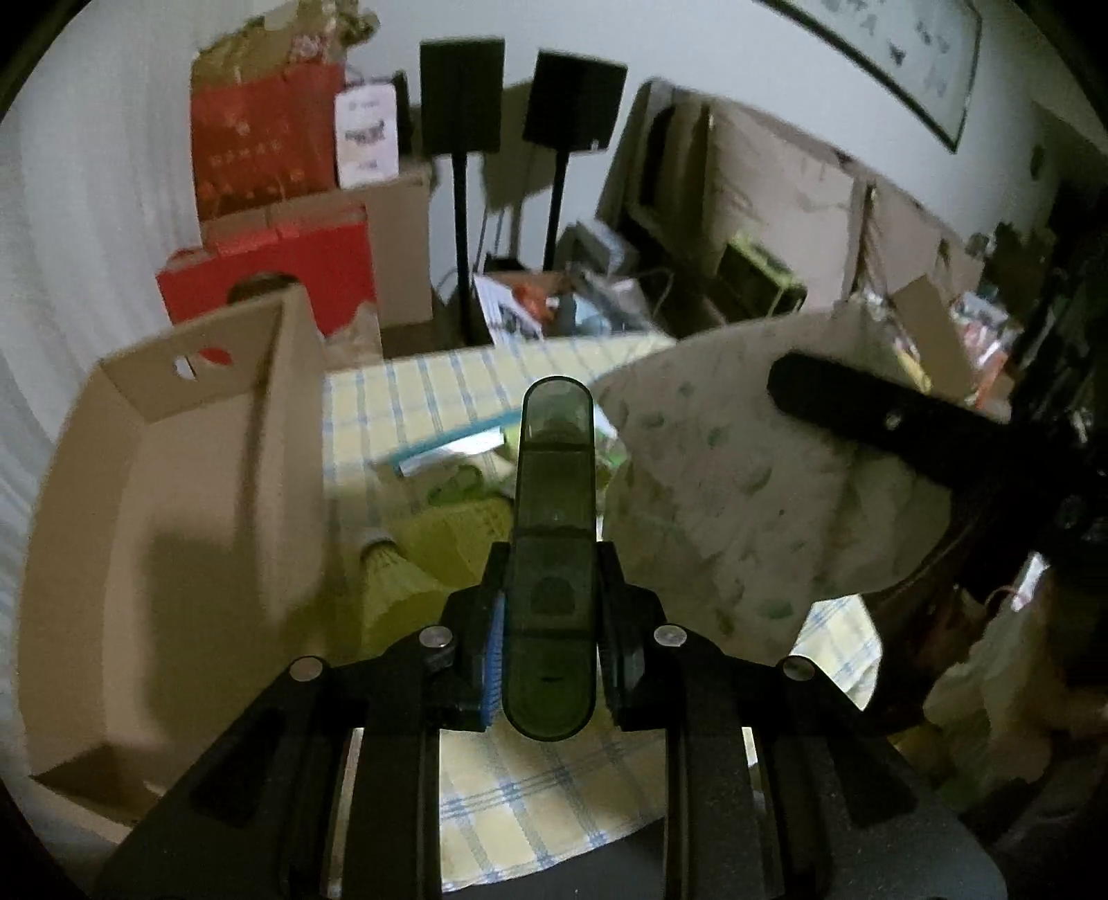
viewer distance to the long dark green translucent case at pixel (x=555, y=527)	4 in
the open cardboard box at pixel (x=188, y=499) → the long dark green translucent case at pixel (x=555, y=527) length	12 in
